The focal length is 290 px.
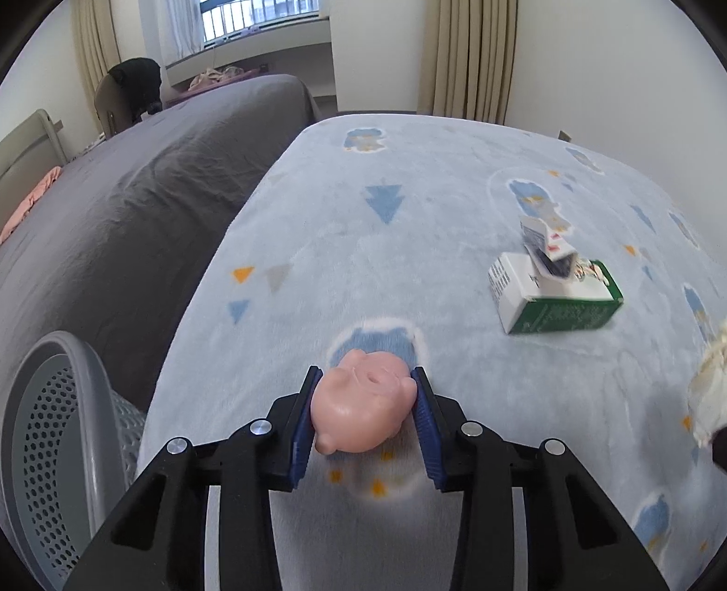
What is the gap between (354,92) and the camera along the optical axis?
146.8 cm

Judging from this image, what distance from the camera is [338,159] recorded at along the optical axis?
27.2 centimetres

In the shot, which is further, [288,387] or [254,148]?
[254,148]

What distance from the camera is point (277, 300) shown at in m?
0.16

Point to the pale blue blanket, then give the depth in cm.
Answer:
(413, 187), 23.2 cm

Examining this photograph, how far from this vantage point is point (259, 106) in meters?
0.57

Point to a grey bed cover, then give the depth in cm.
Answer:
(134,201), 30.2 cm

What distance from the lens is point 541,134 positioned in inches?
38.09

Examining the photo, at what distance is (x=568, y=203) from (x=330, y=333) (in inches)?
10.32

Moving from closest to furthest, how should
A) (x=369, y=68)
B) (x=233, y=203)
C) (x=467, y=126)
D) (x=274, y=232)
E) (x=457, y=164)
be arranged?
1. (x=274, y=232)
2. (x=457, y=164)
3. (x=467, y=126)
4. (x=233, y=203)
5. (x=369, y=68)

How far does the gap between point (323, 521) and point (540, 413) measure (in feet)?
0.37

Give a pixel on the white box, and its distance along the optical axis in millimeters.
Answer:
[547,247], 101 millimeters

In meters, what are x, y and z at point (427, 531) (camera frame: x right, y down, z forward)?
(0.026, 0.096, 0.085)

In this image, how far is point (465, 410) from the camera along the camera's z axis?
11.8 cm

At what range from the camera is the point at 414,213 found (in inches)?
8.17

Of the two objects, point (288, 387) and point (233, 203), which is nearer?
point (288, 387)

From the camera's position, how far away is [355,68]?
1329 millimetres

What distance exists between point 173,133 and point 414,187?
51.2 centimetres

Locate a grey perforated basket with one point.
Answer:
(55, 456)

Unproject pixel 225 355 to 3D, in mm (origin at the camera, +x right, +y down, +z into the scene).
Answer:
(-75, 32, 141)

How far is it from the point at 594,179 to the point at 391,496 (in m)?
0.42

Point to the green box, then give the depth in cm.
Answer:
(557, 294), 12.1 cm
